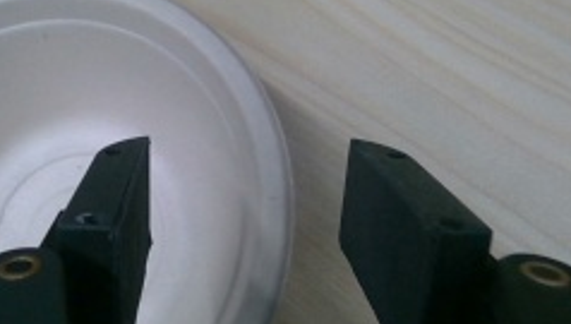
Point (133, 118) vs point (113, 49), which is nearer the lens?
point (113, 49)
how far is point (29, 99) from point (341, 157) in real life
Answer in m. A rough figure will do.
0.10
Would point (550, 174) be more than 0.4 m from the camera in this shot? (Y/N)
N
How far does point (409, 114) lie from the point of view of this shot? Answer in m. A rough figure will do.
0.17
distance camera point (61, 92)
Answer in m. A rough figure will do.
0.16
